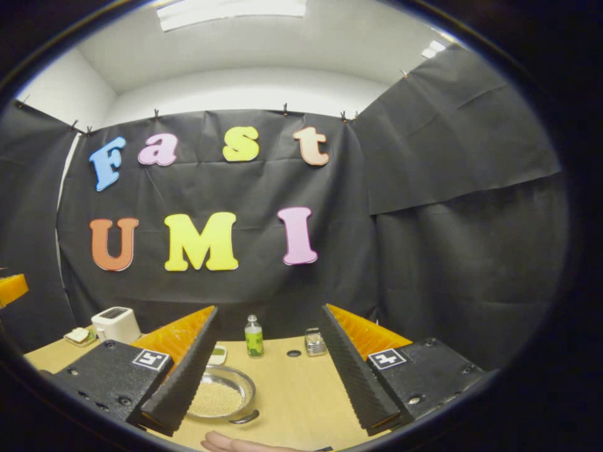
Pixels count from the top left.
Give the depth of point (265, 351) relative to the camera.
about 25.1 in
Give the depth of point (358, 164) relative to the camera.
about 43.6 in
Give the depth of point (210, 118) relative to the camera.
about 38.0 in
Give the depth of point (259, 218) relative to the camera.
about 37.1 in
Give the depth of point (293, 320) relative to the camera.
about 35.4 in
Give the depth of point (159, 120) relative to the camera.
about 33.2 in
